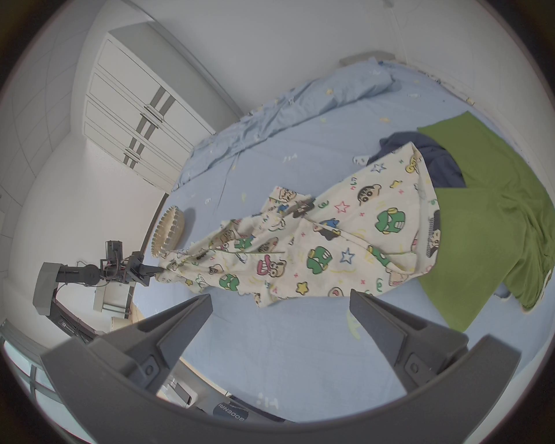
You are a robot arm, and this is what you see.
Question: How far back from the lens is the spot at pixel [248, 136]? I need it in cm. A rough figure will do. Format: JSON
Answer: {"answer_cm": 66}

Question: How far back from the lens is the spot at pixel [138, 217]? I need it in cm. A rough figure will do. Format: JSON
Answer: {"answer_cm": 252}

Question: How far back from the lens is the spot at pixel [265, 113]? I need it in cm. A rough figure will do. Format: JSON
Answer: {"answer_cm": 65}

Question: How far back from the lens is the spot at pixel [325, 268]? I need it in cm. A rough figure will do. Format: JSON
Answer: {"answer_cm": 25}

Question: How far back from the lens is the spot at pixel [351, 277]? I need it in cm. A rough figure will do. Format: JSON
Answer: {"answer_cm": 21}

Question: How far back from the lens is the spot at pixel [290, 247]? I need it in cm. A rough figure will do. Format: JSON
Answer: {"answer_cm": 30}

